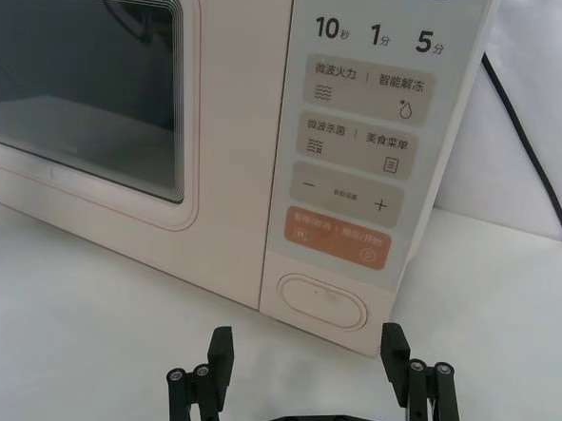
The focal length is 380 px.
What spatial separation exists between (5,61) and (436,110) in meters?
0.296

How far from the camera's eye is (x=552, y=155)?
39.7 centimetres

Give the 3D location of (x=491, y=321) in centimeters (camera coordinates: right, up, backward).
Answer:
(16.7, -8.8, -28.8)

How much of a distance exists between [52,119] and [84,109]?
0.119 feet

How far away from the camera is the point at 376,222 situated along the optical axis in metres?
0.190

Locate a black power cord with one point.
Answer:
(528, 145)

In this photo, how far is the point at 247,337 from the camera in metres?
0.250

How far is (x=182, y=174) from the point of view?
9.39 inches

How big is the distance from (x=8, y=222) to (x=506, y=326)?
438 mm

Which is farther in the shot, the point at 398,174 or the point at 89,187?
the point at 89,187

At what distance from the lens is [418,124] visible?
0.538ft

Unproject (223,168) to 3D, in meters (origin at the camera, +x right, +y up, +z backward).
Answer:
(-0.033, 0.024, -0.220)

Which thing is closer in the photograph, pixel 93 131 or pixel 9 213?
pixel 93 131

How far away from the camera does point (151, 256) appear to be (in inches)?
11.15

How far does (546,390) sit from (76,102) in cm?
36.6

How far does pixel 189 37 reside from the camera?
19.8 cm

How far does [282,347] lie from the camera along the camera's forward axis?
0.805 ft

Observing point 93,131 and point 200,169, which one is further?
point 93,131
